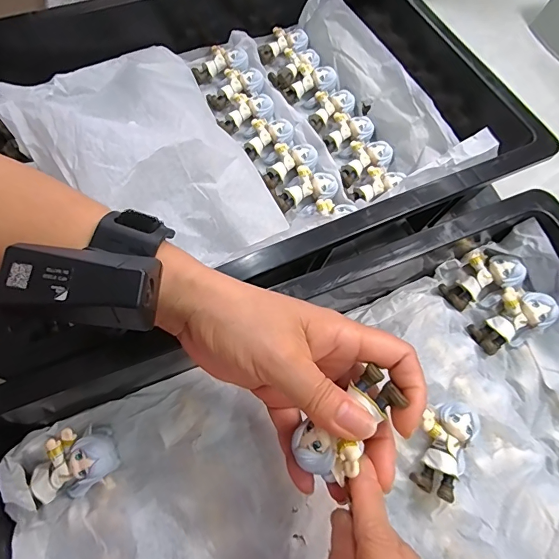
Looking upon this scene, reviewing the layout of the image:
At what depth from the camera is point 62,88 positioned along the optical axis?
1.242 feet

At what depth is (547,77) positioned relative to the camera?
1.736ft

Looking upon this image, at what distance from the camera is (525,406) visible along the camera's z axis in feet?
1.102

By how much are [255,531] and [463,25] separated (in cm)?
63.6

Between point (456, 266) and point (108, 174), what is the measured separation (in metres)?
0.283

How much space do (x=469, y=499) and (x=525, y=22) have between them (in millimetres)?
610

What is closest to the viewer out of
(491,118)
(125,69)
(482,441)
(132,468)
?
(132,468)

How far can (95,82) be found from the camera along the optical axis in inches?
15.30

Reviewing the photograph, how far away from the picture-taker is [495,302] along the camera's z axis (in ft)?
1.152

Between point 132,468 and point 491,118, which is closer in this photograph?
point 132,468

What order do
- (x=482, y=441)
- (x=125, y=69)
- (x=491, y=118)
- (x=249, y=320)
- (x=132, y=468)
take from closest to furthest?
1. (x=249, y=320)
2. (x=132, y=468)
3. (x=482, y=441)
4. (x=125, y=69)
5. (x=491, y=118)

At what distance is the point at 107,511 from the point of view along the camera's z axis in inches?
10.46

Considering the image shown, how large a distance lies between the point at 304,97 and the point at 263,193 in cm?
16.5

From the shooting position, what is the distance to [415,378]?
21.6cm

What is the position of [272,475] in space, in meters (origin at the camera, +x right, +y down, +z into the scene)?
(-0.006, 0.124, 0.275)

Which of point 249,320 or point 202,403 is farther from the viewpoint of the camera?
point 202,403

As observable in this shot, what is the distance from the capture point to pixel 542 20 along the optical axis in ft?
1.806

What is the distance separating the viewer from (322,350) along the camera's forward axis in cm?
21.0

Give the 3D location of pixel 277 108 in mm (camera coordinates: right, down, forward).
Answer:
(-3, -177, 418)

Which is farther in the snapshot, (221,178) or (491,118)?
(491,118)

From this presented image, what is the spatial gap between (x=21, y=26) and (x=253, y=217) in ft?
0.972

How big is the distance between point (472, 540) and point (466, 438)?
60mm

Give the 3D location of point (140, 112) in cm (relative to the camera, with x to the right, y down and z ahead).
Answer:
(-12.3, -14.7, 34.5)
